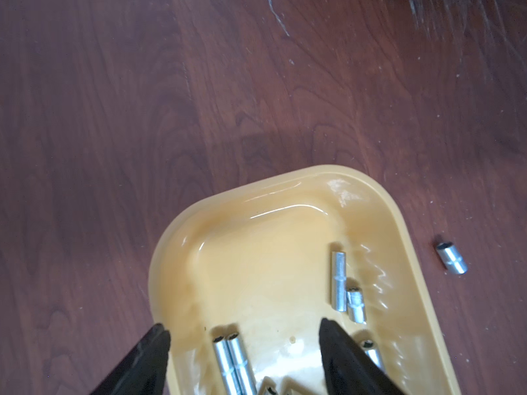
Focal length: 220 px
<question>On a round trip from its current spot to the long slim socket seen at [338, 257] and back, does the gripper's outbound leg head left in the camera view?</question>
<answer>No</answer>
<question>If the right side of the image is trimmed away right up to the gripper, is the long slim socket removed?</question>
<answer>Yes</answer>
